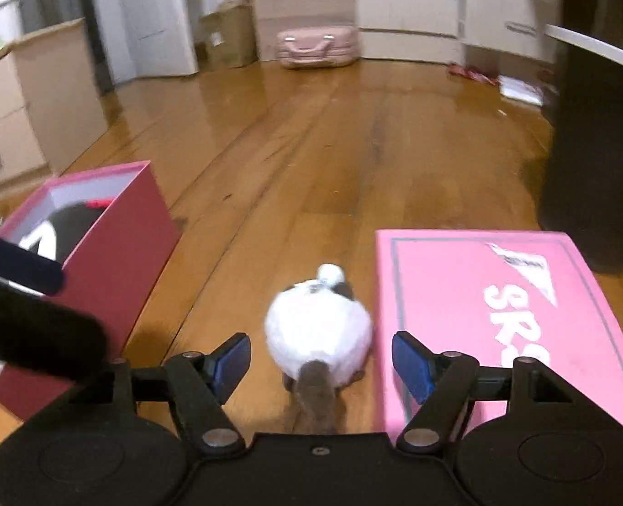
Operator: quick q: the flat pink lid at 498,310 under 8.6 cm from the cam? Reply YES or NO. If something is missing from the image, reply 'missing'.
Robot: NO
